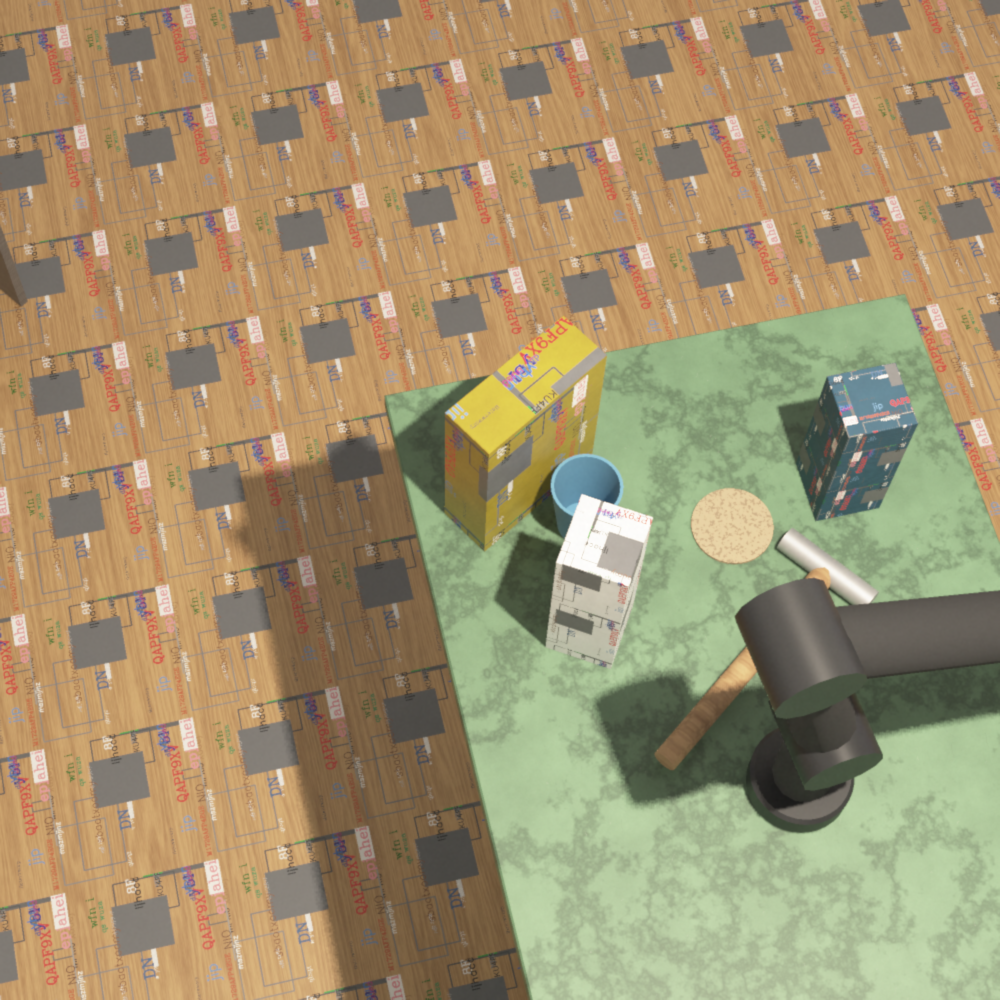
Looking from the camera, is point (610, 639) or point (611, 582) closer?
point (611, 582)

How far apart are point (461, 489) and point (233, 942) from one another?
0.972 meters

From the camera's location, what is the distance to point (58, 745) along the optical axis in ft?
9.115

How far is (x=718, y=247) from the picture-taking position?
10.395 ft

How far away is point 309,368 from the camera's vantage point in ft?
10.015

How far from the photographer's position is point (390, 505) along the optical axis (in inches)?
116.31

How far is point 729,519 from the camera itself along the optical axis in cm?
206.9

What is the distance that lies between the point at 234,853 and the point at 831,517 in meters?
1.067

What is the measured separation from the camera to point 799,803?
1905 millimetres

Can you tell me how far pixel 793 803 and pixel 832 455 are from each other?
346 mm

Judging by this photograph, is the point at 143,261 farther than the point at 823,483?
Yes

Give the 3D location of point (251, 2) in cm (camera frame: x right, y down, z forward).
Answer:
(-42.2, -84.5, 335.9)

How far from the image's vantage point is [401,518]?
2.945 meters

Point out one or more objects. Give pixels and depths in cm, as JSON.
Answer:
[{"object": "box", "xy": [855, 441], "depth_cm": 191.6}]

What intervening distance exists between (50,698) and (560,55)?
4.495ft

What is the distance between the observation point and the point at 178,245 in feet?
10.313

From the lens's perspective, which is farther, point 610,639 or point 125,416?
point 125,416

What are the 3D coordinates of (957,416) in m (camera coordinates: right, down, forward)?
(0.704, -0.129, 3.046)
